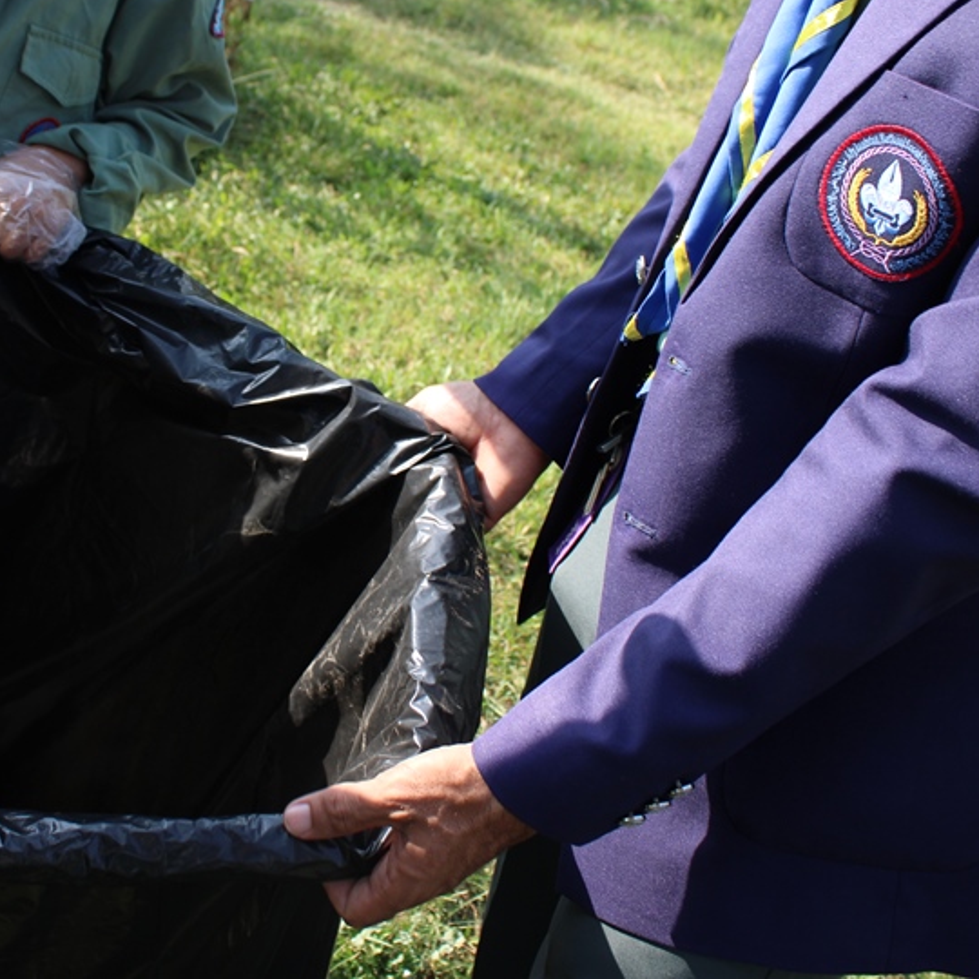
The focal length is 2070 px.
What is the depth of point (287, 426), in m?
1.358
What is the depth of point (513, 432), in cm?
133.0
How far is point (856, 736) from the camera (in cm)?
105.0
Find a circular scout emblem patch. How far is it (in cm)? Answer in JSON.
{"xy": [889, 203], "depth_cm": 97.5}
